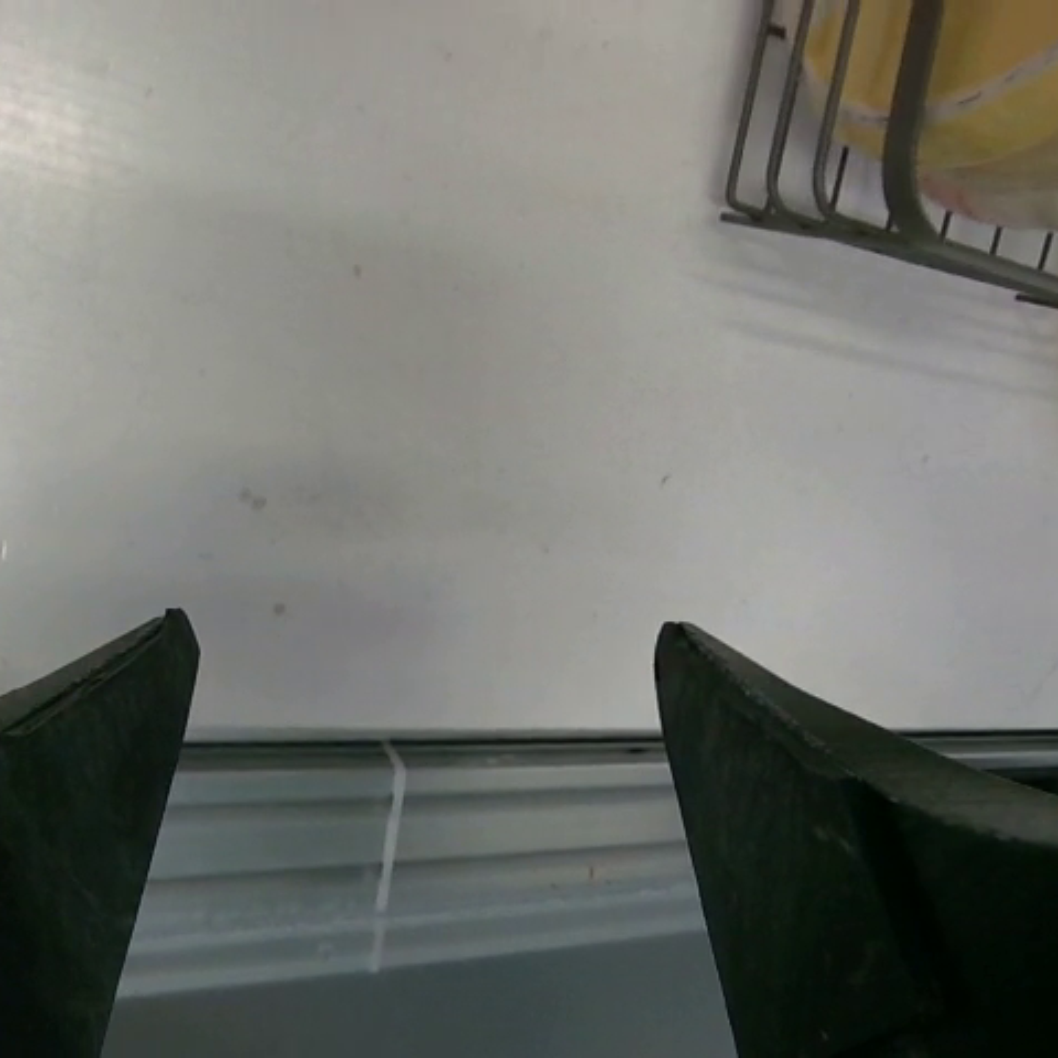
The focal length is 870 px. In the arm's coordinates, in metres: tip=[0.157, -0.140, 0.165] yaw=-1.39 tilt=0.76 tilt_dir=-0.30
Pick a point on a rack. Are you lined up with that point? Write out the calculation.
Rack: at (909, 236)
Spot straight below the gripper: (253, 489)
Offset right in the image ≈ 0.160 m
Offset up in the image ≈ 0.079 m
Image right, in the arm's axes = (cos(yaw), sin(yaw)) = (cos(-1.39), sin(-1.39)) = (0.180, -0.984)
Image up, in the arm's axes = (-sin(yaw), cos(yaw)) = (0.984, 0.180)
Move = offset right × image right + offset up × image up = 0.160 × (0.180, -0.984) + 0.079 × (0.984, 0.180) = (0.107, -0.143) m
Goal = tip + move = (0.157, -0.140) + (0.107, -0.143) = (0.264, -0.283) m
Length of the move = √(0.107² + (-0.143)²) = 0.179 m
Lined up (within 0.02 m)? 0.179 ≥ 0.02, so no
